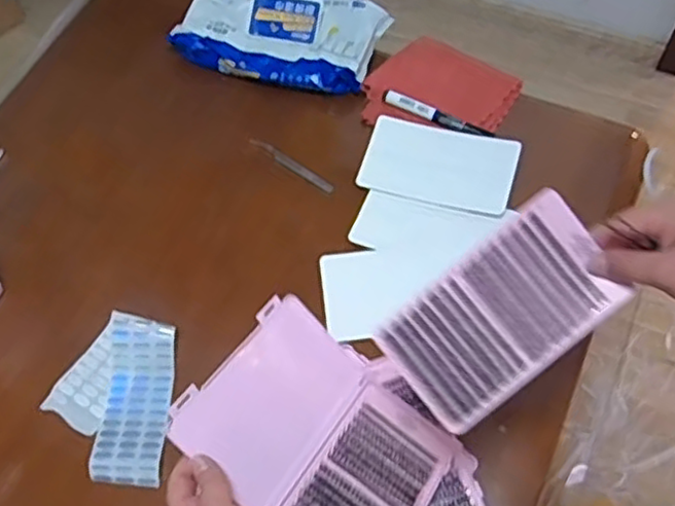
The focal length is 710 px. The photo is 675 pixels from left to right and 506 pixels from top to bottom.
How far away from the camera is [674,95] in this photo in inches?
74.56

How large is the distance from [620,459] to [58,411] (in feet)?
3.94

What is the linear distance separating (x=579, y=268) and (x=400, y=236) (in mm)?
293

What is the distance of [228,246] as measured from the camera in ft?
2.65

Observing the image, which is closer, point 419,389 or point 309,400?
point 419,389

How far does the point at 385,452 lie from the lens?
0.66 metres

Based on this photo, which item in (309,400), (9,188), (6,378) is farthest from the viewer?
(9,188)

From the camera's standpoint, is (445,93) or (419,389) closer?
(419,389)

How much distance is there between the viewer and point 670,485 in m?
1.41

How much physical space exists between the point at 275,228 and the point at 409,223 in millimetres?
153

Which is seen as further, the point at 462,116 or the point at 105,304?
the point at 462,116

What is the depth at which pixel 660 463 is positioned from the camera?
4.719ft

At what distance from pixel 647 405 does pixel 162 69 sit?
123.9cm

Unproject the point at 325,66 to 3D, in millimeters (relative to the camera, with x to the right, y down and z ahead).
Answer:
(-15, -237, 902)

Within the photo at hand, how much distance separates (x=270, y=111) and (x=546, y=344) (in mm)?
522

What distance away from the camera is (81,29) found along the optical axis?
1.02 meters

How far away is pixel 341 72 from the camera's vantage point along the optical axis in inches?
35.26

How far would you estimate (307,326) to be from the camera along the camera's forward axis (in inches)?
26.55

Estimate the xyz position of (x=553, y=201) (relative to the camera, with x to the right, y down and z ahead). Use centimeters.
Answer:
(15.8, -3.8, 52.4)

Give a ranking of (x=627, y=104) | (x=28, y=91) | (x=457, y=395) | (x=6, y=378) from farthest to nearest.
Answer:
(x=627, y=104)
(x=28, y=91)
(x=6, y=378)
(x=457, y=395)

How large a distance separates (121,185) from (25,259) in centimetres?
13.9

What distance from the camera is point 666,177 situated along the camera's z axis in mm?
1749

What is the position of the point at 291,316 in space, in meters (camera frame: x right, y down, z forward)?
(-0.043, 0.060, 0.673)
